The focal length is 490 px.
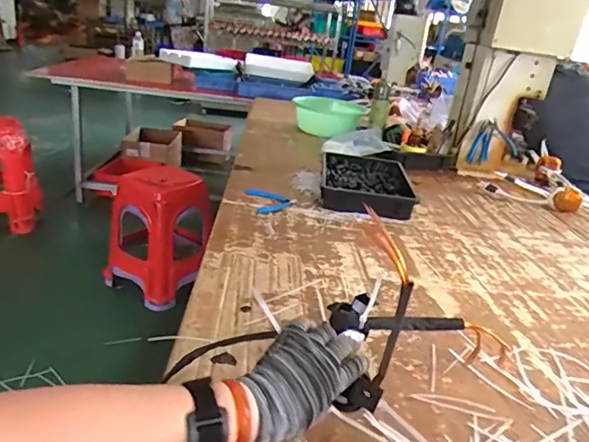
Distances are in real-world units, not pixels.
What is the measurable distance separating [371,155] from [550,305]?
34.23 inches

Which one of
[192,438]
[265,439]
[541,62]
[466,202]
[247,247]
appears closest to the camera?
[192,438]

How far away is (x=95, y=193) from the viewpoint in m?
2.657

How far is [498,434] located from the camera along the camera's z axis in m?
0.576

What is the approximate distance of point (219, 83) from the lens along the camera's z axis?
97.98 inches

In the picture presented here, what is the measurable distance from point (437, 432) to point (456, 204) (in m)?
0.885

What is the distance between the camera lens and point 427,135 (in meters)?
1.799

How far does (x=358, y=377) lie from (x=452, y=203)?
98.4cm

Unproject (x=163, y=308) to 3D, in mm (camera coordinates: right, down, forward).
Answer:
(-509, 339, 1888)

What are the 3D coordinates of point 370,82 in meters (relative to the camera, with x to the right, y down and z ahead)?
(0.433, -0.791, 2.774)

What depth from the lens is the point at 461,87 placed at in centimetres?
170.2

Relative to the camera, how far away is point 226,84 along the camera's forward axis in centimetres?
248.9

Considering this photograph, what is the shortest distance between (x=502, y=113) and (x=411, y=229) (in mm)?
750

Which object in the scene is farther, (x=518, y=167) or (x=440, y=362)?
(x=518, y=167)

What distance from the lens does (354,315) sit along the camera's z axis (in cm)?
64.8

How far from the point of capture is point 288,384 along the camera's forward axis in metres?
0.452

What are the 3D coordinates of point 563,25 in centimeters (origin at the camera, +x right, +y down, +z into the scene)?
(83.7, -60.8, 151.3)

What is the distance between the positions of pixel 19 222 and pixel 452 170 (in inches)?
75.92

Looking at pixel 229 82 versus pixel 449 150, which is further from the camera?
pixel 229 82

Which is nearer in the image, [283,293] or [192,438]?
[192,438]

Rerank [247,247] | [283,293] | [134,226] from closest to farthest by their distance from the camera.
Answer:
[283,293] → [247,247] → [134,226]

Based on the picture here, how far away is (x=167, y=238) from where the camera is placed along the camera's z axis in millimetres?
1885

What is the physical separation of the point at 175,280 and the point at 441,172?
1.046m
